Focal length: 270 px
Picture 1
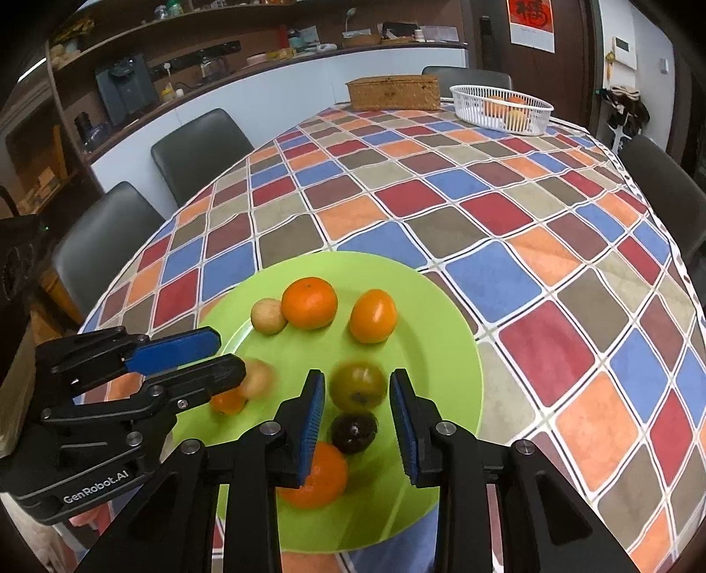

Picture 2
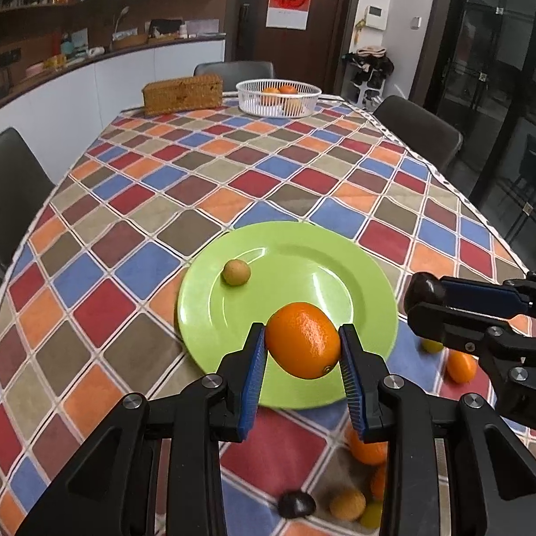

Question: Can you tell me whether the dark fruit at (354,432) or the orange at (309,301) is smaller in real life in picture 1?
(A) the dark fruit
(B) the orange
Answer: (A) the dark fruit

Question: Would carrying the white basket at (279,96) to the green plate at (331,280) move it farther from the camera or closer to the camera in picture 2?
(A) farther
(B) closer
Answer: (B) closer

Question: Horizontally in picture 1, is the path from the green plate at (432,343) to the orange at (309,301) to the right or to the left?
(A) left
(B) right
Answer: (A) left

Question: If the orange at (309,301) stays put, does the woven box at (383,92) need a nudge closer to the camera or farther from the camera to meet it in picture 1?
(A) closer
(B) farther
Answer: (A) closer

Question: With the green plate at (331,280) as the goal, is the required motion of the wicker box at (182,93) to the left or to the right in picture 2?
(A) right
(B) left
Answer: (A) right

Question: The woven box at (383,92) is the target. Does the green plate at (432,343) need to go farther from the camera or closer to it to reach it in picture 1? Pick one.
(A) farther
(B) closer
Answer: (A) farther

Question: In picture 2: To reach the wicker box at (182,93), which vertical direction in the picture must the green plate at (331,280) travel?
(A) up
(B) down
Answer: (A) up

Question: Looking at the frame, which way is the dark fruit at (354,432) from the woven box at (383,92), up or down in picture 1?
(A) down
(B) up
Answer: (A) down

